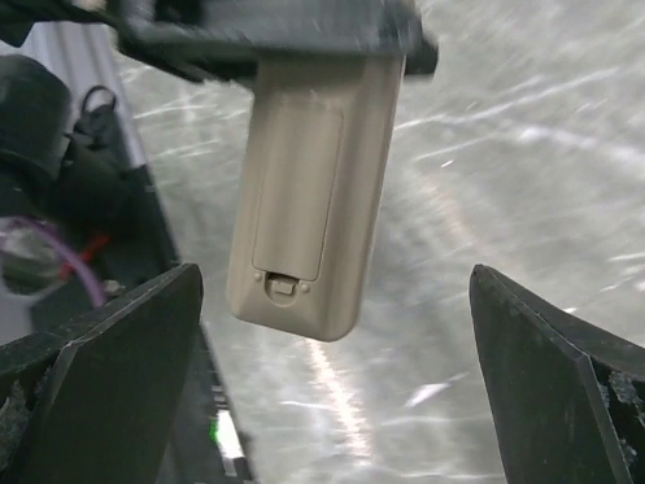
nearest pick (the spot at [554, 169], the spot at [623, 450]): the spot at [623, 450]
lens-to-spot at [434, 143] distance: 0.357 m
estimated depth of the spot at [8, 327]: 0.415 m
the spot at [299, 474] vs the spot at [129, 91] closest: the spot at [299, 474]
